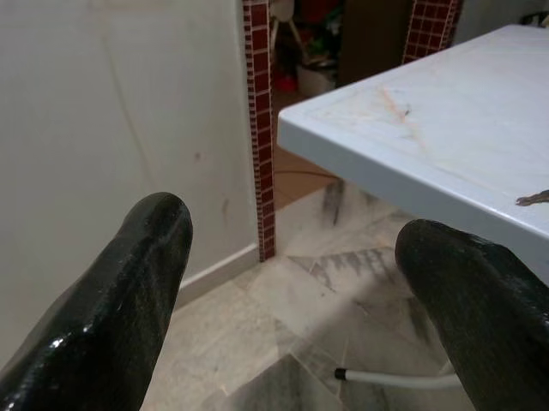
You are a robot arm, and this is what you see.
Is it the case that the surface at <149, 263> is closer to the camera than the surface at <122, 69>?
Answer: Yes
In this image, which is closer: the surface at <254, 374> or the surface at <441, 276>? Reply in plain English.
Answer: Looking at the surface at <254, 374> and the surface at <441, 276>, the camera sits closer to the surface at <441, 276>.
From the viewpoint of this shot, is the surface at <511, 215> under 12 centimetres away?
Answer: No
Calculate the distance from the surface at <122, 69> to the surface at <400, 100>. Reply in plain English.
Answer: The 3D distance between the surface at <122, 69> and the surface at <400, 100> comes to 52.9 centimetres.
